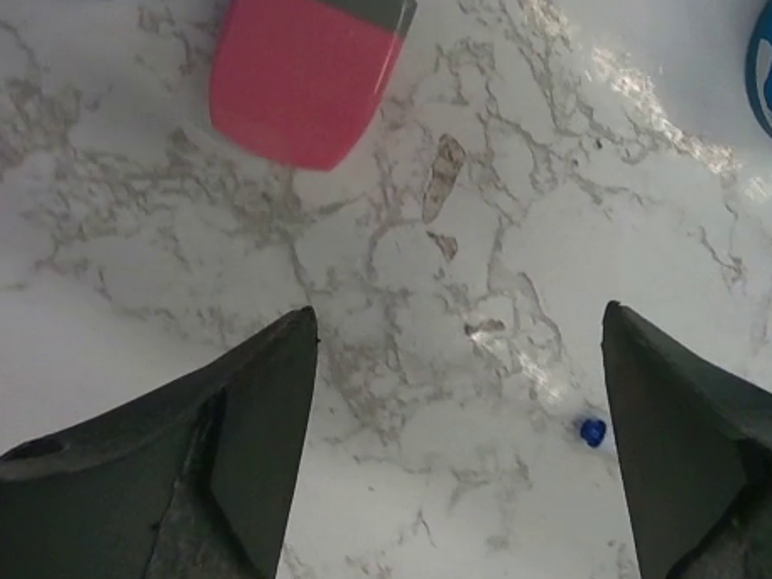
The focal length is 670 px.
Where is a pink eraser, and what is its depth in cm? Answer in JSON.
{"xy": [311, 39], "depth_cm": 16.4}
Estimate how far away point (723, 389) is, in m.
0.095
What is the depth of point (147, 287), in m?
0.193
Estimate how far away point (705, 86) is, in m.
0.207
